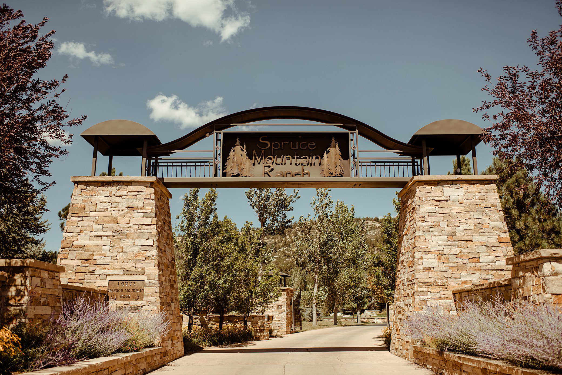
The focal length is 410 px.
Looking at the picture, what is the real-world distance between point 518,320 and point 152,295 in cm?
906

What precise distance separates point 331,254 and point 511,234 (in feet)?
60.0

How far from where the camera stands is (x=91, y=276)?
38.4 feet

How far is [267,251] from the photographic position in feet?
107

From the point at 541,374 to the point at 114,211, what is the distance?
1102 cm

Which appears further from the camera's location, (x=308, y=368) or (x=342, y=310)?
(x=342, y=310)

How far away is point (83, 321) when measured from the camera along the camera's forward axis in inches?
315

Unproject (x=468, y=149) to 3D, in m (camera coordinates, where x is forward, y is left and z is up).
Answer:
(13.31, -6.08, 1.24)

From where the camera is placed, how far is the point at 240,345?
18.0 metres

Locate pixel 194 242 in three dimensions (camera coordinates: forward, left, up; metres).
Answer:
(18.88, 3.99, -2.50)

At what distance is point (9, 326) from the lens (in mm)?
6797

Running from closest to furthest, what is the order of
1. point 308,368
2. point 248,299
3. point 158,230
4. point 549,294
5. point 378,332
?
point 549,294 < point 308,368 < point 158,230 < point 248,299 < point 378,332

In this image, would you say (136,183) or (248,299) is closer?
(136,183)

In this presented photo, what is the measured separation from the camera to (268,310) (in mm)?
24062

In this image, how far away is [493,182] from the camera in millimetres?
12250

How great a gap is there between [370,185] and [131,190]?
7.31m

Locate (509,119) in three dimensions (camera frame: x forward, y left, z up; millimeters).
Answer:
(9719, -5403, 1596)

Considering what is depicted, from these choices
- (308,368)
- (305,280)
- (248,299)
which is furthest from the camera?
(305,280)

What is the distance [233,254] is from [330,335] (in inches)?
316

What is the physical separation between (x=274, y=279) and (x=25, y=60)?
1526 centimetres

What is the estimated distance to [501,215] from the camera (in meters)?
12.0

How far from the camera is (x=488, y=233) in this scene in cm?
1184

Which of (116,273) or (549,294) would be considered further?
(116,273)
